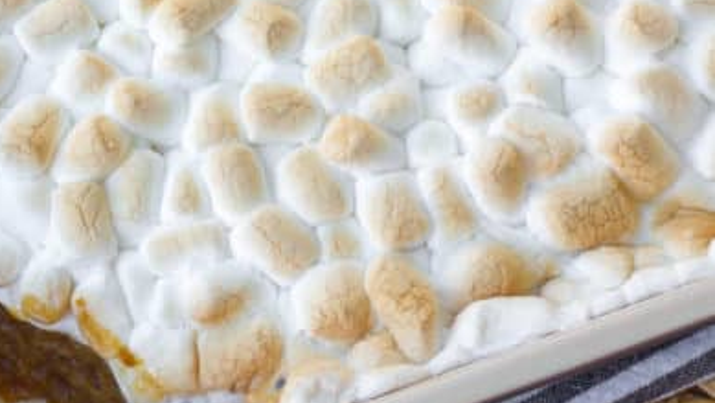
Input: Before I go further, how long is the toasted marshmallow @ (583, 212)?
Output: approximately 2cm
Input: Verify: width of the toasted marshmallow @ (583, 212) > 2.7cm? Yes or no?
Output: no
